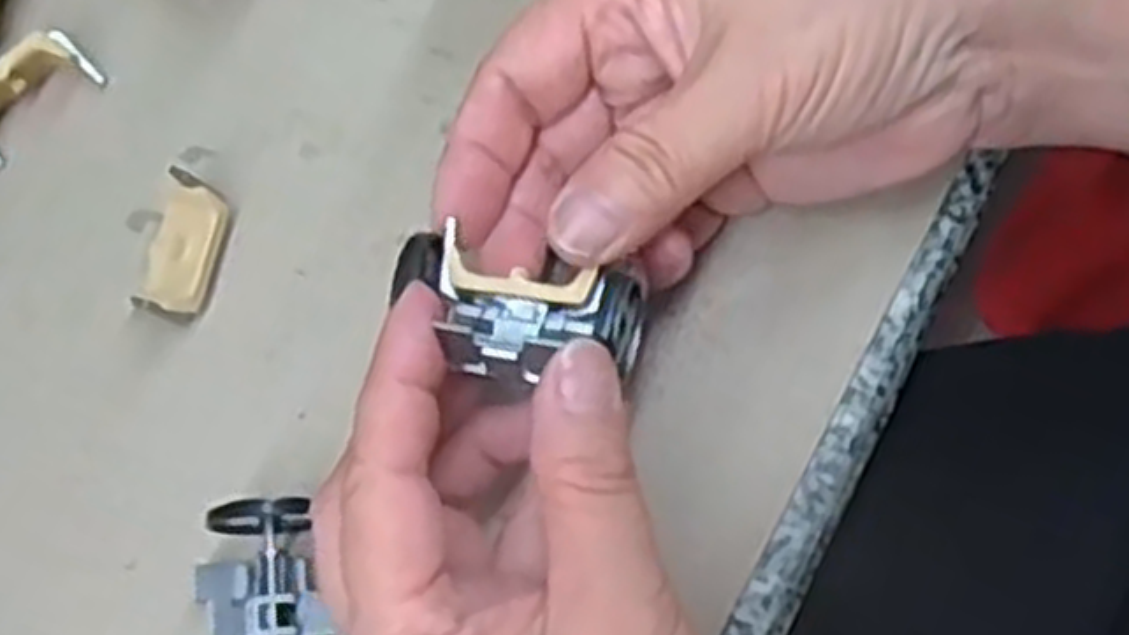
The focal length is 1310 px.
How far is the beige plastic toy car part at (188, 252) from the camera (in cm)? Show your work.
Endpoints: (202, 180), (164, 316)
True size ≈ 3.5 cm
Size in pixels = √((202 - 164)² + (316 - 180)²) = 141 px
Distance from the camera = focal length · true size / size in pixels = 1310 · 3.5 / 141 = 32.5 cm
